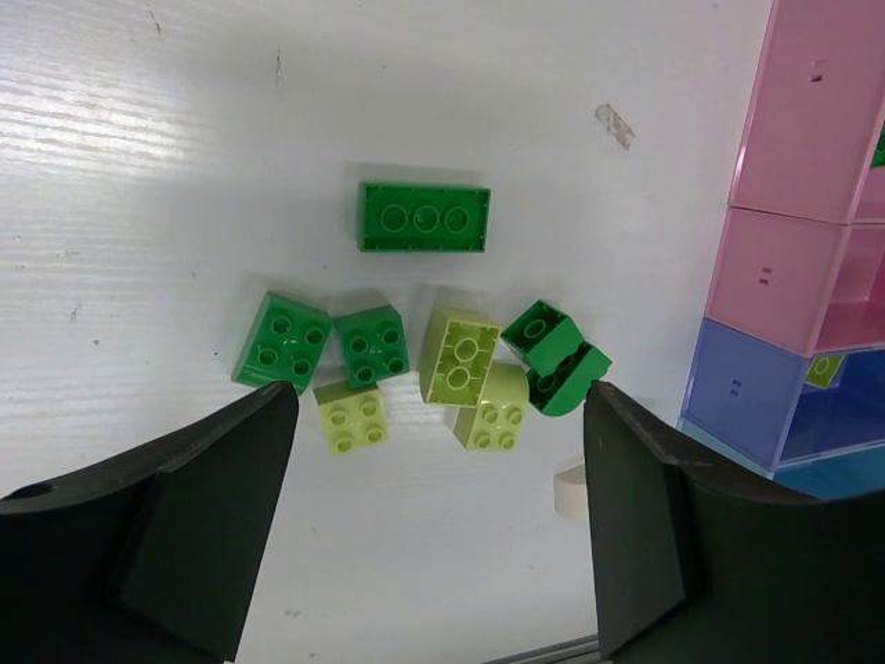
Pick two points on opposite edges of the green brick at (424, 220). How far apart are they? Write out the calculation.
True span ≈ 3.2 cm
Opposite edges: (424, 184), (424, 251)
Span in the image = 251 - 184 = 67 px
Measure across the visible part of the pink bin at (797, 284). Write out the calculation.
True span ≈ 7.4 cm
Opposite edges: (792, 352), (807, 220)
Span in the image = sqrt((807 - 792)^2 + (352 - 220)^2) = 133 px
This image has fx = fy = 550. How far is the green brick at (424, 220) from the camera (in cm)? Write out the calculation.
Distance = focal length * true span / span in the image = 550 * 3.2 / 67 = 26.3 cm
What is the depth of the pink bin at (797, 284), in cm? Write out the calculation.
Distance = focal length * true span / span in the image = 550 * 7.4 / 133 = 30.6 cm
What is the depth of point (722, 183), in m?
0.332
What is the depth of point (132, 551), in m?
0.081
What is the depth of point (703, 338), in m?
0.366
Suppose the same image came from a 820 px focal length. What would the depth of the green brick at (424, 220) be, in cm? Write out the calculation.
Distance = focal length * true span / span in the image = 820 * 3.2 / 67 = 39.2 cm
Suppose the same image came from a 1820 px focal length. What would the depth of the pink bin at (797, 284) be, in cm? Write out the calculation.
Distance = focal length * true span / span in the image = 1820 * 7.4 / 133 = 101.3 cm
